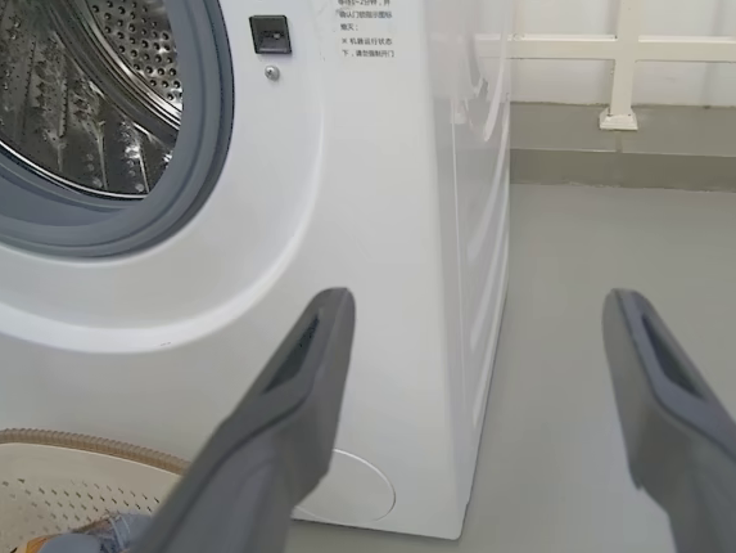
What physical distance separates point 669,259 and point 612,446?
1.146ft

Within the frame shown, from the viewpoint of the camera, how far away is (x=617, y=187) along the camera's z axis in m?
1.028

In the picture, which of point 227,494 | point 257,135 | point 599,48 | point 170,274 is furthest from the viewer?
point 599,48

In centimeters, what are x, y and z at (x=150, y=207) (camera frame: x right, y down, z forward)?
(-14.5, -4.7, 44.5)

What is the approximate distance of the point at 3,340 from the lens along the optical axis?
55.1cm

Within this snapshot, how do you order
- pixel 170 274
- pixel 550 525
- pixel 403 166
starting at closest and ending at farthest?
pixel 403 166, pixel 170 274, pixel 550 525

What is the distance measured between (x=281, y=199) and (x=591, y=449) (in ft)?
1.383

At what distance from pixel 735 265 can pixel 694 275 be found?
6.8 centimetres

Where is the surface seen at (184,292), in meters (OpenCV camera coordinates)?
(-0.133, 0.011, 0.489)

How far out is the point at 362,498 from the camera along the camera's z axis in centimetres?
55.7

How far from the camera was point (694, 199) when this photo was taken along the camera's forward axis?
0.963m

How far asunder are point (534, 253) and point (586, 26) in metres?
0.427

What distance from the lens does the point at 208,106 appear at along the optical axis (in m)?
0.387

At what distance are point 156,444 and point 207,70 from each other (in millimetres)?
346

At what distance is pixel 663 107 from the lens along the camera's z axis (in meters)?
1.114

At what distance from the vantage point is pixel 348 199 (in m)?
0.377

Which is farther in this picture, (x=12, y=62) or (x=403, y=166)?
(x=12, y=62)

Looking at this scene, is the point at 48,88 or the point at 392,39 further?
the point at 48,88

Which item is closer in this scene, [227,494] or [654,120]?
[227,494]

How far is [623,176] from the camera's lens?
3.333 feet

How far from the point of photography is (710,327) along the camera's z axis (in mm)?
742

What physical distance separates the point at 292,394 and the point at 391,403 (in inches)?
15.83

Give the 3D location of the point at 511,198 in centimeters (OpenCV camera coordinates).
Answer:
(24.4, -13.0, 104.1)
